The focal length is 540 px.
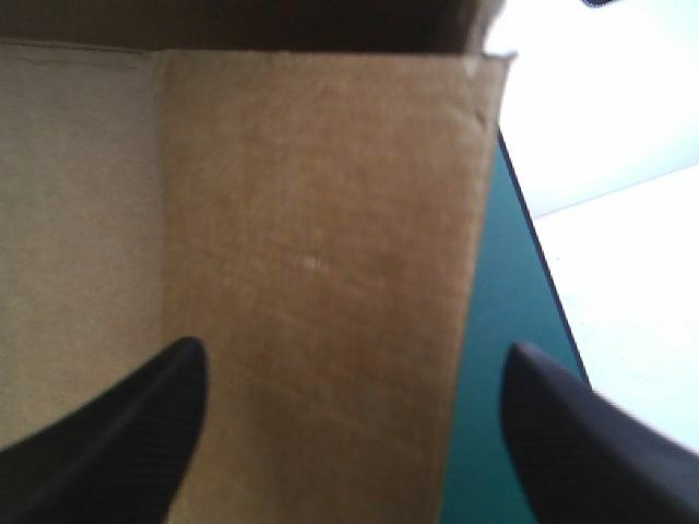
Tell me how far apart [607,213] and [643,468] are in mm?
268

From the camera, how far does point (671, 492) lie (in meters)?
0.067

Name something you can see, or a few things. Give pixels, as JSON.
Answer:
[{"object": "teal-green counter", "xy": [492, 360]}, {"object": "brown box", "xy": [322, 273]}]

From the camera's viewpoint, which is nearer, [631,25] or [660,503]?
[660,503]

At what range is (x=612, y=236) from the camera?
0.311 m

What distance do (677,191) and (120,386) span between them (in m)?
0.318

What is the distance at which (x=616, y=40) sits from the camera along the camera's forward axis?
0.313 metres

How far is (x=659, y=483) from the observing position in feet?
0.228

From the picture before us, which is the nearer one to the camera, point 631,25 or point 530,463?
point 530,463

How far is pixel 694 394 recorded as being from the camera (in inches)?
11.79

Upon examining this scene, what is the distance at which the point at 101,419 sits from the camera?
3.31 inches

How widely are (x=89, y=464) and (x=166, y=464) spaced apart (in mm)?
31

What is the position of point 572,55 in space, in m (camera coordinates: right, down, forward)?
(0.130, -0.106, 0.316)

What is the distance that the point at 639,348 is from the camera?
1.001 feet

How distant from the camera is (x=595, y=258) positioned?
0.311 metres

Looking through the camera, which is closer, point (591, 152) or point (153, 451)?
point (153, 451)

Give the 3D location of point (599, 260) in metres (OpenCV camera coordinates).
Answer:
(0.143, 0.014, 0.311)

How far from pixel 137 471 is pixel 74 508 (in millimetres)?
21
